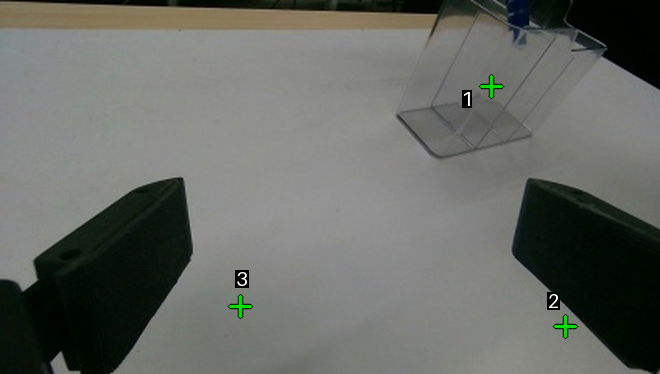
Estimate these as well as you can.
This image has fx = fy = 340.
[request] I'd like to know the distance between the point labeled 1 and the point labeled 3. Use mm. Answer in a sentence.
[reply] The segment joining the point labeled 1 and the point labeled 3 has a length of 197 mm.
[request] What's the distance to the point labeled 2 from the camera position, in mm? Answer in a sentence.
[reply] Along the camera's viewing axis, the point labeled 2 is 183 mm out.
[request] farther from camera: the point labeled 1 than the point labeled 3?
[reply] Yes.
